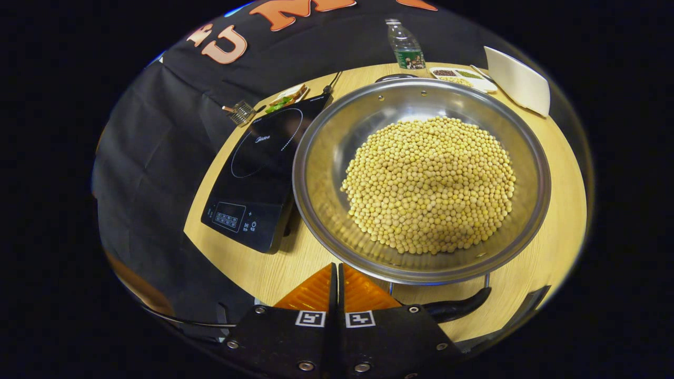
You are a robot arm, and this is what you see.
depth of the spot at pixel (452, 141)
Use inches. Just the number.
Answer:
6.4
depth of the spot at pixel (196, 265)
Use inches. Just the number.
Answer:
23.2
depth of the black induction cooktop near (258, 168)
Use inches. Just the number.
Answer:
10.1
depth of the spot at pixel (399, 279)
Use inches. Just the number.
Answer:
4.1
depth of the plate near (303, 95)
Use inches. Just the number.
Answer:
16.3
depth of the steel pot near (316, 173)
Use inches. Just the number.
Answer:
7.5
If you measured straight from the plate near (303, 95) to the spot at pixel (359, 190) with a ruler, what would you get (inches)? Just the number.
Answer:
17.0
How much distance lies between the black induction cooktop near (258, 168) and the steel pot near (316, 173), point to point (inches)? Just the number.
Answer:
4.9
